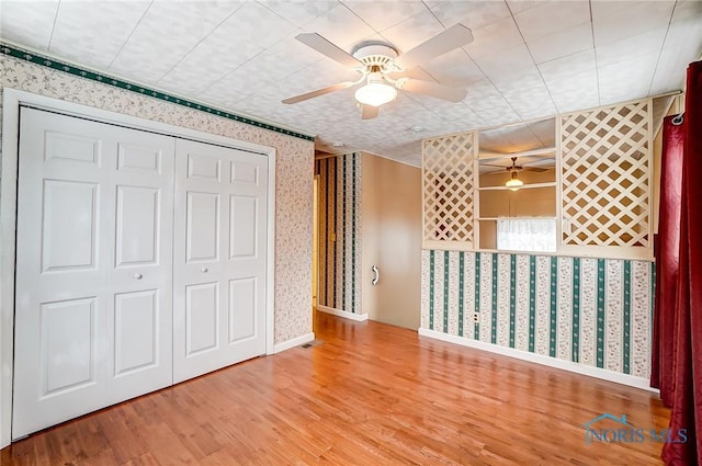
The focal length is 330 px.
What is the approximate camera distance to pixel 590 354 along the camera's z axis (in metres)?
2.94

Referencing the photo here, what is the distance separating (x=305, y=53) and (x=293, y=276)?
231 cm

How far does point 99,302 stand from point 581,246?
13.1 feet

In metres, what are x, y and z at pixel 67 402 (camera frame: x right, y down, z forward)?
(-1.89, 1.13, 2.17)

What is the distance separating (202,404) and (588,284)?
3.40 m

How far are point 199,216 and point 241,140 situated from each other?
829 mm

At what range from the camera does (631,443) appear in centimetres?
200

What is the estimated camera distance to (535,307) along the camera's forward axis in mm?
3242

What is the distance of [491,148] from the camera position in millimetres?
4219

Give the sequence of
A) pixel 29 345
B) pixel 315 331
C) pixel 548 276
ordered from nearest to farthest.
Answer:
pixel 29 345, pixel 548 276, pixel 315 331

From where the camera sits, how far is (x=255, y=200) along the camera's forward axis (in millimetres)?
3213

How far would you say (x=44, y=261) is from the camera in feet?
6.87

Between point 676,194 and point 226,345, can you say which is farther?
point 226,345

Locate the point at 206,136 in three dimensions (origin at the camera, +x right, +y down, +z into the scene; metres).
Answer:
(-1.26, -0.84, 2.84)

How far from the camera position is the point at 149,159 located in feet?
8.30

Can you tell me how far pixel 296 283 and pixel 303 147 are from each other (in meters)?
1.54

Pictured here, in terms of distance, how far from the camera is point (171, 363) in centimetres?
268

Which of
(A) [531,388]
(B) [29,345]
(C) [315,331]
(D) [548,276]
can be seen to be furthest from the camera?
(C) [315,331]

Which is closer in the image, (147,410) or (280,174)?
(147,410)

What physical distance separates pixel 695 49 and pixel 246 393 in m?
3.75

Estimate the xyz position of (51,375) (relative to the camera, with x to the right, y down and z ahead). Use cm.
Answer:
(-195, 93, 211)

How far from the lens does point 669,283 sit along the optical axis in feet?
7.52

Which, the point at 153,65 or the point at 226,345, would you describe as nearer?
the point at 153,65
